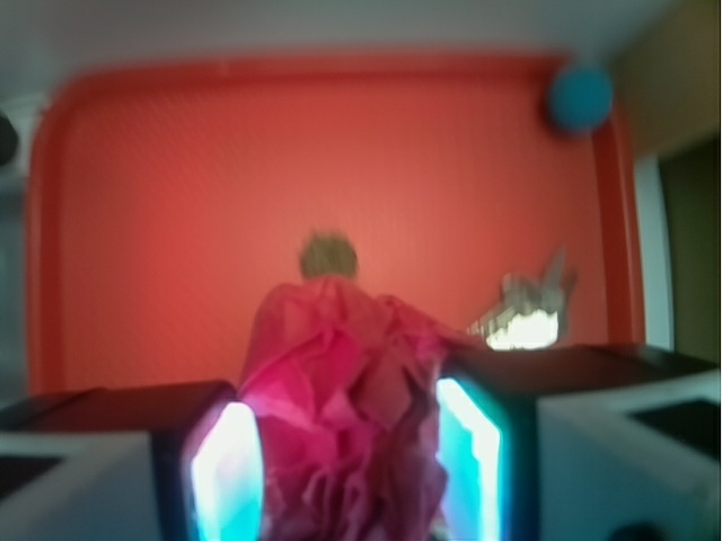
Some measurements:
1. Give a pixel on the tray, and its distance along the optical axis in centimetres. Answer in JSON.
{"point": [170, 203], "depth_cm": 25.5}
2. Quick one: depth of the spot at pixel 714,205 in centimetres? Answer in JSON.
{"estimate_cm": 21.3}
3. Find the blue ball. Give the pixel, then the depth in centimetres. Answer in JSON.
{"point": [581, 98], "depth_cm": 23.3}
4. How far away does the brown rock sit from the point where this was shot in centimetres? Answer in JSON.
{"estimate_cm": 25.2}
